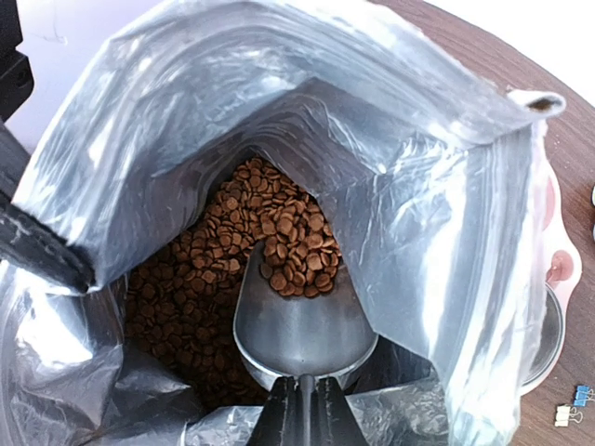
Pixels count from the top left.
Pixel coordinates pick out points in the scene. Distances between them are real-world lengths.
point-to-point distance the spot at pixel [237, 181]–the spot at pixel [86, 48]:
47.2 centimeters
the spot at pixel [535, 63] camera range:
38.8 centimeters
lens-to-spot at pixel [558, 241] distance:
25.9 centimeters
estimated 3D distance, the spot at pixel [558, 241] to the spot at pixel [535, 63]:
34.0 centimeters
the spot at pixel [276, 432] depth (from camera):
6.2 centimeters
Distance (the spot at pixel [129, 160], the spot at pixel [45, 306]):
5.4 centimeters
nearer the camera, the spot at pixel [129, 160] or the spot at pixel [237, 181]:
the spot at pixel [129, 160]
